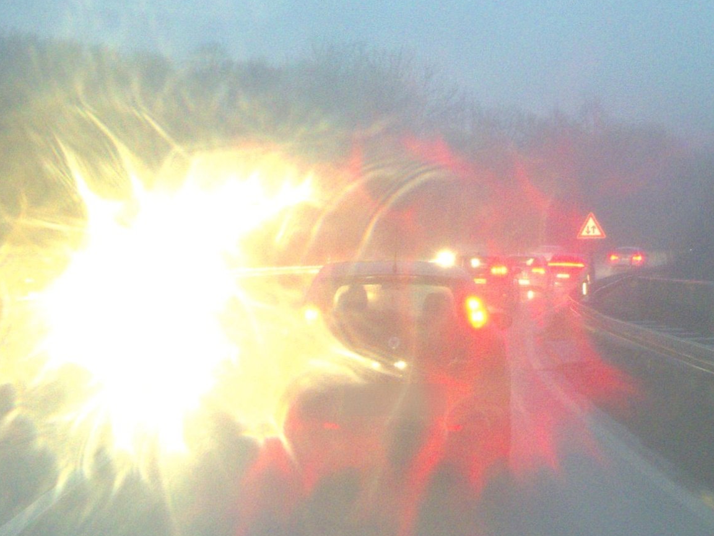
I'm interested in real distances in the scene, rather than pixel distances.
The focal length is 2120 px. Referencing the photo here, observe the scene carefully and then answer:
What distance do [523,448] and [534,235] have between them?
4705 cm

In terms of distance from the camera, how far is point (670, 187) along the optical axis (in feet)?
197

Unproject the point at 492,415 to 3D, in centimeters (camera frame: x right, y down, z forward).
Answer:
(88, 95, 1380)

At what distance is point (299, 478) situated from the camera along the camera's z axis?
13605mm

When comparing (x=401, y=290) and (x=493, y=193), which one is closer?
(x=401, y=290)

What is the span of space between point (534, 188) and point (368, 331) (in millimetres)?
47212

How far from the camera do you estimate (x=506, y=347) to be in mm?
13694

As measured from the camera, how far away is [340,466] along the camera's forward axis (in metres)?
13.7

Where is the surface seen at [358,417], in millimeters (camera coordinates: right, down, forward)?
(9, 957, 13704)

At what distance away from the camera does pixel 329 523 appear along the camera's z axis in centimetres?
1357

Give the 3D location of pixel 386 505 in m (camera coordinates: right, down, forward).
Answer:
(0.19, 1.51, 13.58)

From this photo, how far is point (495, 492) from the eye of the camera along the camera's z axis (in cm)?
1360

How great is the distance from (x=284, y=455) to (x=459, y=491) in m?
1.14

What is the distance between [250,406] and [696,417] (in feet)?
18.2

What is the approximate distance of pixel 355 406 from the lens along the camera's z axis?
13716mm

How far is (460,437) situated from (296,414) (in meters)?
1.07

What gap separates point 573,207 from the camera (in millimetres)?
60485

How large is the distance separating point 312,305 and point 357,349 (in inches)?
17.4

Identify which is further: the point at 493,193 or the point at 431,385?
the point at 493,193

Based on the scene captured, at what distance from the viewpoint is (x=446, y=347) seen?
13678 mm

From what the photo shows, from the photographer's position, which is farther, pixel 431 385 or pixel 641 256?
pixel 641 256
